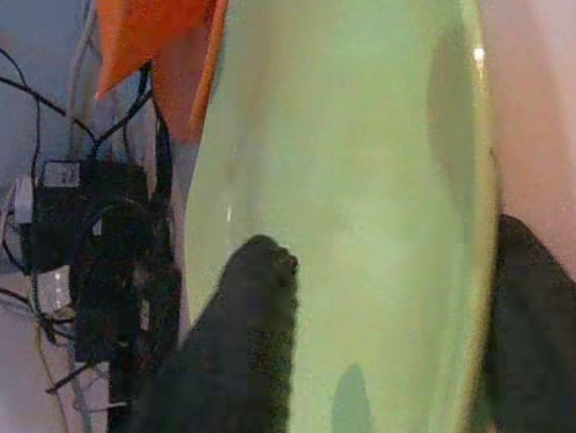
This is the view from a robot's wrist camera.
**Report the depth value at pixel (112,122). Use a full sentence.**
Pixel (112,122) lies at roughly 615 mm from the camera.

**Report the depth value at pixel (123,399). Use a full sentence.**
Pixel (123,399) lies at roughly 482 mm from the camera.

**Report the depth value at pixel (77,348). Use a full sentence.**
Pixel (77,348) lies at roughly 447 mm from the camera.

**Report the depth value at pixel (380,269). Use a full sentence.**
Pixel (380,269) lies at roughly 140 mm from the camera.

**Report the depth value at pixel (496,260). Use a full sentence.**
Pixel (496,260) lies at roughly 84 mm from the camera.

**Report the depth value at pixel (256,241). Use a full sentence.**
Pixel (256,241) lies at roughly 102 mm from the camera.

